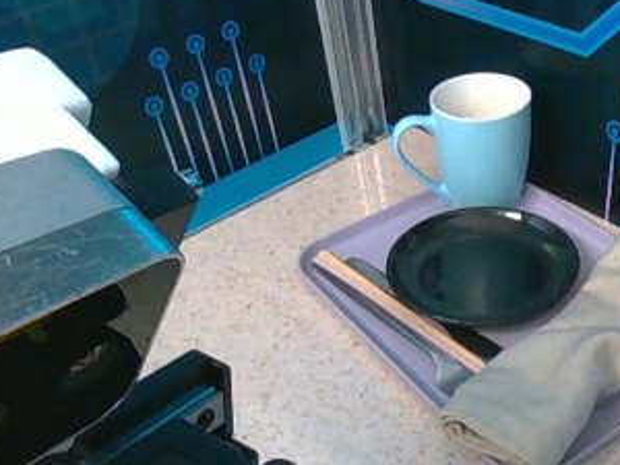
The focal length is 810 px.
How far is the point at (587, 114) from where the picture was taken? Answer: It's 25.4 in away.
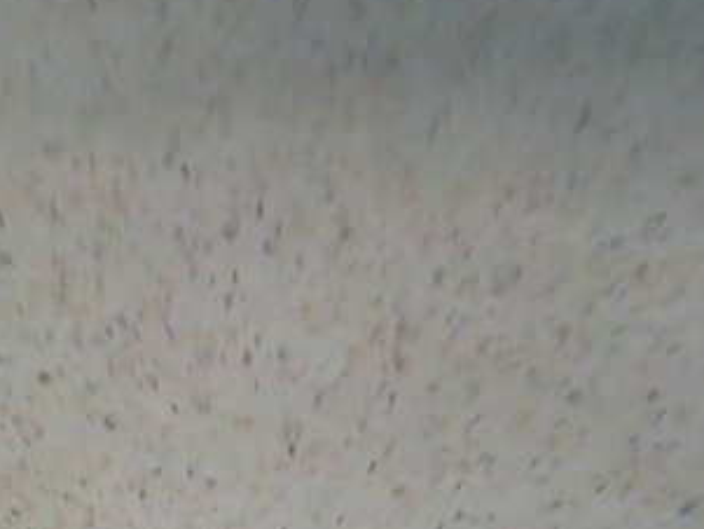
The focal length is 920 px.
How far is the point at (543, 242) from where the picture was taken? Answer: It's 9.1 in away.
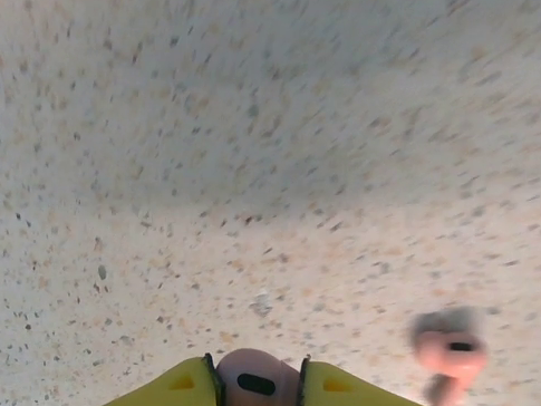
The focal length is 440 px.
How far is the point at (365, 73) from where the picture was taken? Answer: It's 6.1 in away.
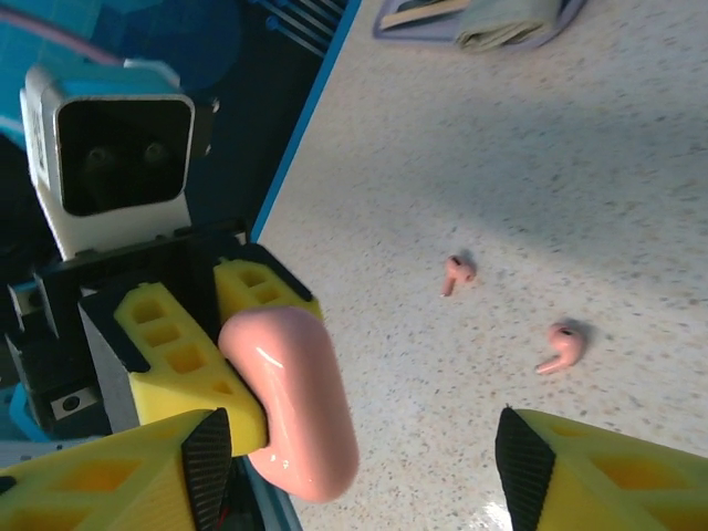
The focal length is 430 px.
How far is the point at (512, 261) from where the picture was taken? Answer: It's 11.4 in away.
